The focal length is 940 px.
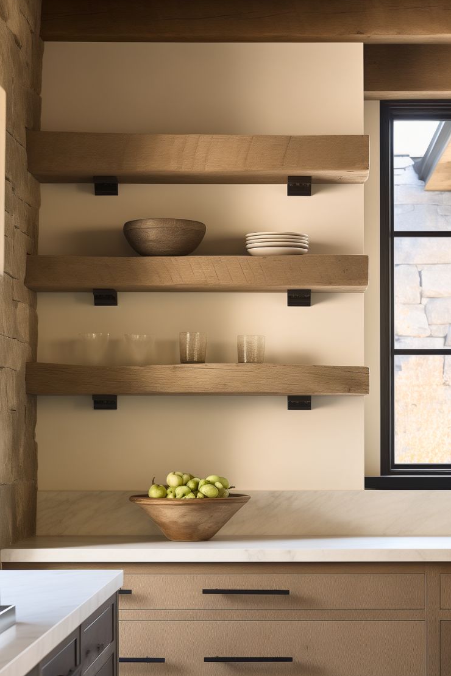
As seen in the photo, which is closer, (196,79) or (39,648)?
(39,648)

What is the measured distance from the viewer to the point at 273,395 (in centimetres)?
358

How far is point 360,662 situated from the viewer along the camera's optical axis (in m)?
2.94

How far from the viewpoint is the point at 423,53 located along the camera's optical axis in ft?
12.4

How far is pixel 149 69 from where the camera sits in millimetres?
3734

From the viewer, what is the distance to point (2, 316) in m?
3.15

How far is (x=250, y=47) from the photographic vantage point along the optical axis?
12.2 ft

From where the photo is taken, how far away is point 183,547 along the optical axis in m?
3.04

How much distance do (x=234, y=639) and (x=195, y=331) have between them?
120 centimetres

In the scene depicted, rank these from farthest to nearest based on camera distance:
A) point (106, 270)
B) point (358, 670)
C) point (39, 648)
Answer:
point (106, 270) → point (358, 670) → point (39, 648)

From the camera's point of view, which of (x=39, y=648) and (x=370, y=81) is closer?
(x=39, y=648)

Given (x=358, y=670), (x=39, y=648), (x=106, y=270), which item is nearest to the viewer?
(x=39, y=648)

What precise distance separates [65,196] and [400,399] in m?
1.54

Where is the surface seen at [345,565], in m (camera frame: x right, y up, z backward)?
(0.39, -0.73, -2.99)

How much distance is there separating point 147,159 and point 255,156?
0.40 m

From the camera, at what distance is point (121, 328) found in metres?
3.64

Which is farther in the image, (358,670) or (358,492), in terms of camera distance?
(358,492)

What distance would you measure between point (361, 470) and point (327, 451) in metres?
0.15

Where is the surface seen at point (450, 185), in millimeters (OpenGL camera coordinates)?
(913, 617, -3855)

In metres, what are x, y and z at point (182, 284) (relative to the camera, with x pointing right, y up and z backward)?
(-0.15, 0.19, -3.44)

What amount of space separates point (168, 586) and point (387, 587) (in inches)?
27.7

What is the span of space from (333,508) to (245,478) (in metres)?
0.35

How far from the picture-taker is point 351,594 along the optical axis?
9.75 feet
